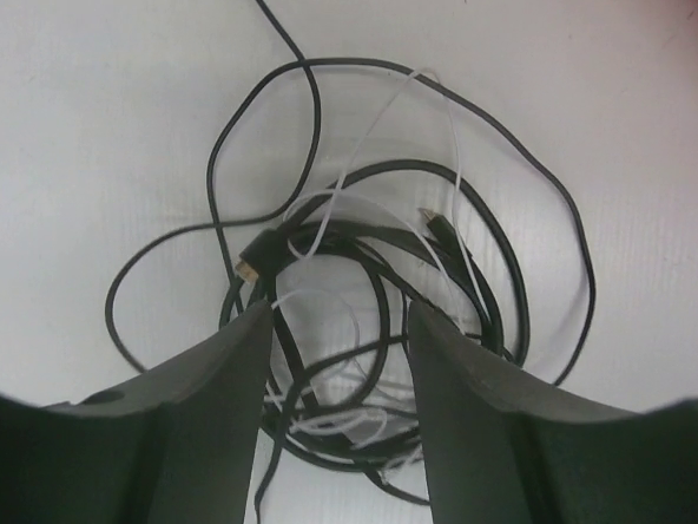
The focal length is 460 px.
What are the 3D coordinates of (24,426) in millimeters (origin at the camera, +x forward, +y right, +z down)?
(39, -29, 14)

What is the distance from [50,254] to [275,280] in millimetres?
133

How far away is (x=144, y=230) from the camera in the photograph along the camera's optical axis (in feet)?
0.835

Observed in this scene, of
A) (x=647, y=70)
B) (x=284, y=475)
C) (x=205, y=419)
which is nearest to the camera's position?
(x=205, y=419)

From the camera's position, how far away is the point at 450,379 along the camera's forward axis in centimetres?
9.3

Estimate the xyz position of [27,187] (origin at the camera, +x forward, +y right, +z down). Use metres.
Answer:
(0.255, -0.182, -0.042)

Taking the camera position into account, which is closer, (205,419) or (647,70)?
(205,419)

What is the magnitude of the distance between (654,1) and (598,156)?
0.076 m

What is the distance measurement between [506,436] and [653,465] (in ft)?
0.082

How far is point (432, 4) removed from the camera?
23.2 cm

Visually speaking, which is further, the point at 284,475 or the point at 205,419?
the point at 284,475

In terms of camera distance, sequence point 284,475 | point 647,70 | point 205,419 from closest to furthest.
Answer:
point 205,419, point 647,70, point 284,475

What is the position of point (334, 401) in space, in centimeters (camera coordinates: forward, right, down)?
(26.2, -0.8, 8.0)

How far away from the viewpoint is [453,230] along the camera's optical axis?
9.56 inches

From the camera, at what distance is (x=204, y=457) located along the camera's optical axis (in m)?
0.080

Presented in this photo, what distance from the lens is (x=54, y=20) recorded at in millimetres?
242

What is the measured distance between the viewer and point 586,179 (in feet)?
0.786

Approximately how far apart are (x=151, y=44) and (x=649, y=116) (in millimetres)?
260

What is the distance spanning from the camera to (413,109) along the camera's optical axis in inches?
9.42

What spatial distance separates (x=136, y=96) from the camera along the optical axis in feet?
0.805

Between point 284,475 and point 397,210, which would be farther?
point 284,475

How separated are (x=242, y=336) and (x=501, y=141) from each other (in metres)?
0.184

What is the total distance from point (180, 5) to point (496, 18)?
163 mm
